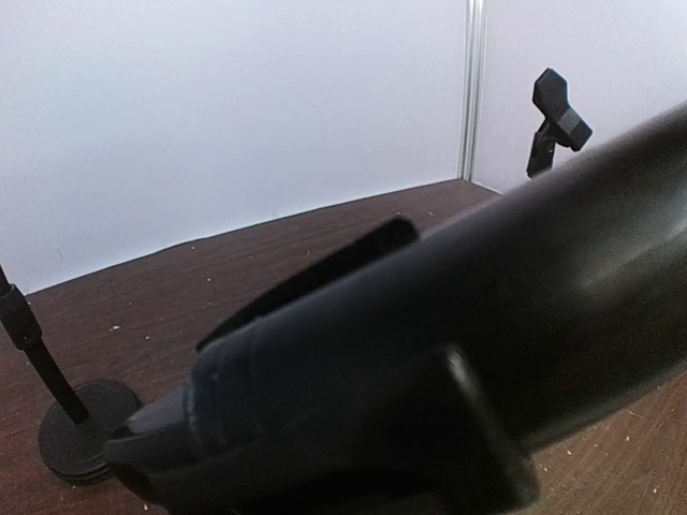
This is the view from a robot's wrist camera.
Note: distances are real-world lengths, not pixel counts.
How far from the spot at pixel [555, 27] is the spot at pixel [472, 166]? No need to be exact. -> roughly 401 millimetres
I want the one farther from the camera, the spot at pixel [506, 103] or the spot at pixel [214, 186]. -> the spot at pixel [506, 103]
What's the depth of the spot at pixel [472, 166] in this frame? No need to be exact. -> roughly 845 millimetres
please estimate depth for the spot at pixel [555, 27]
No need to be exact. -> roughly 528 millimetres
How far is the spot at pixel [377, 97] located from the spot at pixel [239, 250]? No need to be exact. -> roughly 396 millimetres
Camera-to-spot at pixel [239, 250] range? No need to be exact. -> roughly 520 millimetres
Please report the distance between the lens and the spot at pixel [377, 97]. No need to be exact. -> roughly 648 millimetres
